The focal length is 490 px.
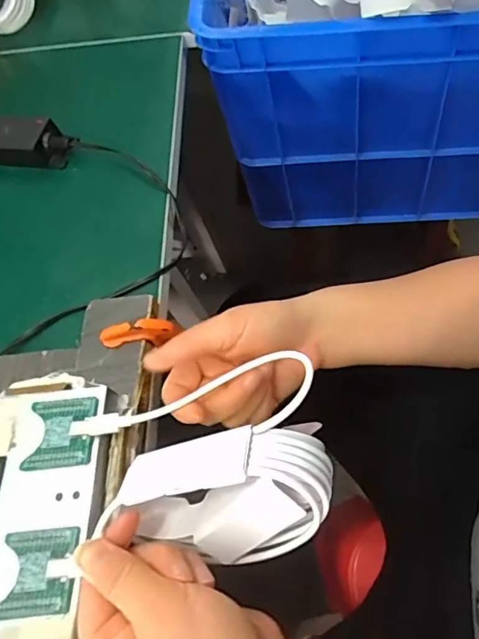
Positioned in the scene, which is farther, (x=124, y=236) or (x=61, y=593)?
(x=124, y=236)

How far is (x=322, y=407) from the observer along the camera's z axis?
21.56 inches

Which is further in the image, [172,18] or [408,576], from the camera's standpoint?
[172,18]

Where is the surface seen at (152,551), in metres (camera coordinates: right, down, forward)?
(-0.043, 0.123, 0.306)

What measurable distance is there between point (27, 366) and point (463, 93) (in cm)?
54.0

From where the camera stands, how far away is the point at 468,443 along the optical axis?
0.51 m

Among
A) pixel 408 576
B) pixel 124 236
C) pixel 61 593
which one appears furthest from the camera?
pixel 408 576

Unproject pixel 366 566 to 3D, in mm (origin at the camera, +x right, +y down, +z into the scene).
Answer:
(144, 261, 563)

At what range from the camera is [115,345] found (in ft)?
1.26

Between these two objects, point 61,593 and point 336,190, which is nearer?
point 61,593

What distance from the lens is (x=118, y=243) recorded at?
43.9 centimetres

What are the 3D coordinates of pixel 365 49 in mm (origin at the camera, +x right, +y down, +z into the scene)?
(138, -301, 491)

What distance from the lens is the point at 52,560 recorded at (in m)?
0.31

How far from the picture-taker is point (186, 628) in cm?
26.6

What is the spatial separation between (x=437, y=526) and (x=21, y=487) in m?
0.38

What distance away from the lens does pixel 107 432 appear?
0.33 metres

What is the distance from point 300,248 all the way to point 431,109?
64.0 centimetres

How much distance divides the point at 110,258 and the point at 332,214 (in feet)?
1.54

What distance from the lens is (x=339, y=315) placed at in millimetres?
357

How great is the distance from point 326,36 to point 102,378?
40.1 centimetres

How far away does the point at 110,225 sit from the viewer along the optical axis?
44.5cm

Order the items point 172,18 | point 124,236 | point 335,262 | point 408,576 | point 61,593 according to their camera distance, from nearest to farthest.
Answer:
1. point 61,593
2. point 124,236
3. point 408,576
4. point 172,18
5. point 335,262

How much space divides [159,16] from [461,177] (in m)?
0.50
